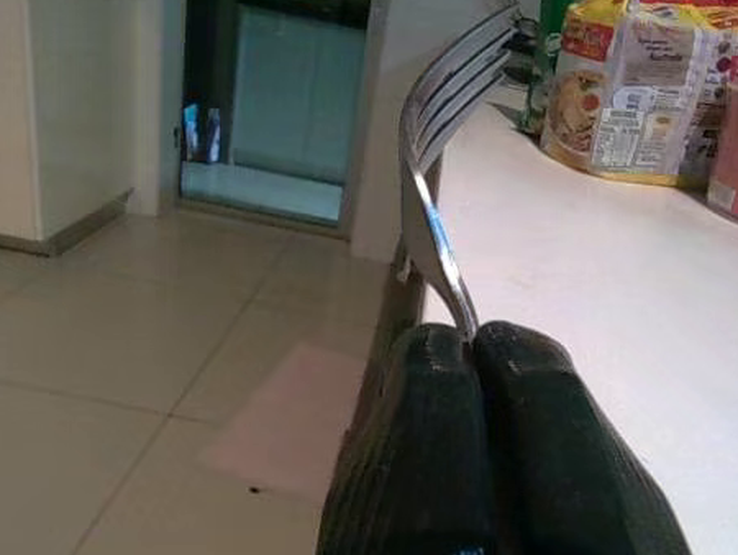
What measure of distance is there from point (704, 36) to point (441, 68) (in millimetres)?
415

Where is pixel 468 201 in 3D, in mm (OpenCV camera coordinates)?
(54, -41, 358)

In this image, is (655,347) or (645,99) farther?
(645,99)

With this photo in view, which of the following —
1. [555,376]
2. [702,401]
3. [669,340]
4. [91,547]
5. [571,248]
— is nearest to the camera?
[555,376]

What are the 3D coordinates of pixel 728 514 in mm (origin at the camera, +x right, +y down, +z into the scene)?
(84, 56, 148)

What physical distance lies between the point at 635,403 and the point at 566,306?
0.06 metres

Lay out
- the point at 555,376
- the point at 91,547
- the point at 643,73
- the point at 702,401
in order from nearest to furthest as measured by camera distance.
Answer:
the point at 555,376 < the point at 702,401 < the point at 643,73 < the point at 91,547

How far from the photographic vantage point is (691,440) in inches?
6.91

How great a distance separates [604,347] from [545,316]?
0.03 metres

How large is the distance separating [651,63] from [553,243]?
0.22m

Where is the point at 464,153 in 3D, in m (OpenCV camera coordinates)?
(0.069, -0.088, 0.473)

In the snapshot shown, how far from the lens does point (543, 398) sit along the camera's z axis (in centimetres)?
7.3

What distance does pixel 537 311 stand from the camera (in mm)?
240

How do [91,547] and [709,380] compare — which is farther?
[91,547]

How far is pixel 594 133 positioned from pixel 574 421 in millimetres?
442

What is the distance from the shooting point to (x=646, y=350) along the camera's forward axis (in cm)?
22.3

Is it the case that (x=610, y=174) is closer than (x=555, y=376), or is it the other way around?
(x=555, y=376)

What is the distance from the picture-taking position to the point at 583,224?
0.36 metres

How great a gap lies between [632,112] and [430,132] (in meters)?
0.39

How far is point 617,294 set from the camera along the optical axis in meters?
0.27

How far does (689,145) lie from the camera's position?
1.580ft

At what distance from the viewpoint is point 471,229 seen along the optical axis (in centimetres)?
31.7

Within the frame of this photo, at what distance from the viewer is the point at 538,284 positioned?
26.3 cm
